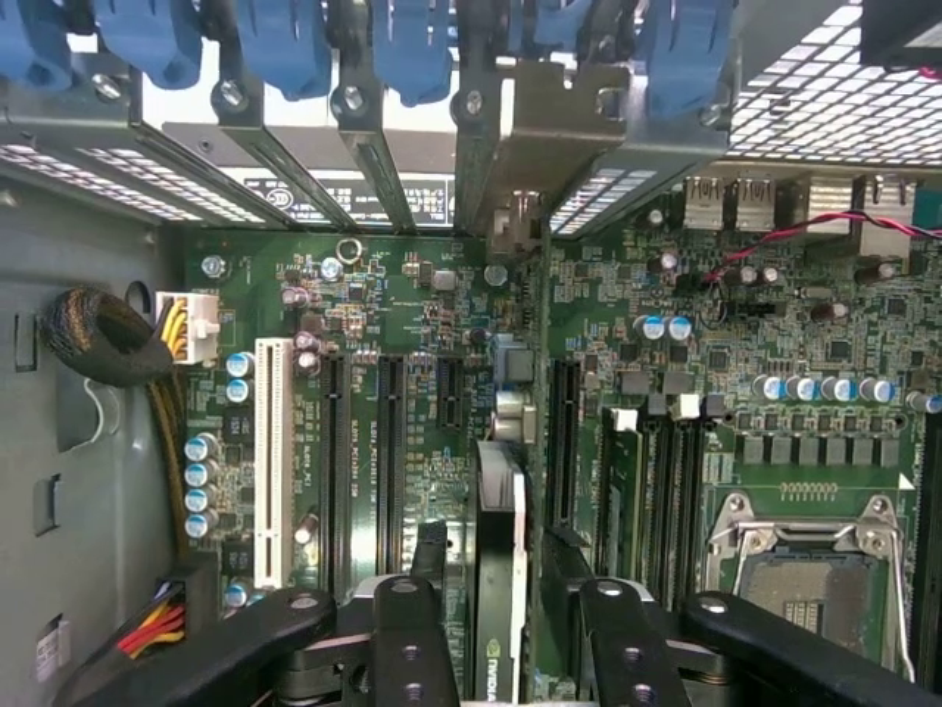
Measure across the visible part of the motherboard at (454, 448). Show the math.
True span ≈ 26.9 cm
Edges: (196, 450), (924, 445)
Apparent span = √((924 - 196)² + (450 - 445)²) = 728 px
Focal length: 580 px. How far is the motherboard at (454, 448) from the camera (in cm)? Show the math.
Depth = focal length × true span / apparent span = 580 × 26.9 / 728 = 21.4 cm
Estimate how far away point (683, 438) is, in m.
0.209
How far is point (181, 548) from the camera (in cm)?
20.6
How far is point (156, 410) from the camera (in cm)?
19.7
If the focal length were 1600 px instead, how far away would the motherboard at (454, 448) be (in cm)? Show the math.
Depth = focal length × true span / apparent span = 1600 × 26.9 / 728 = 59.1 cm
